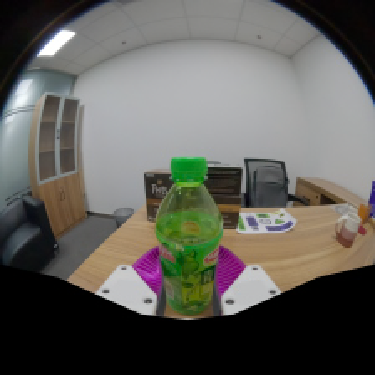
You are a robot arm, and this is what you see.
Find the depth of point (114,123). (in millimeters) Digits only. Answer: 1569
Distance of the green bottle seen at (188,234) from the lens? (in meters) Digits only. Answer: 0.086
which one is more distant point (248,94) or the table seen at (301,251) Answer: point (248,94)
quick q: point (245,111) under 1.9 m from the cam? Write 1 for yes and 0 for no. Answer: 1
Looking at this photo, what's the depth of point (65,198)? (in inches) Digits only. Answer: 57.9
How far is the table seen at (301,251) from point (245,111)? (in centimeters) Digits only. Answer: 154.1
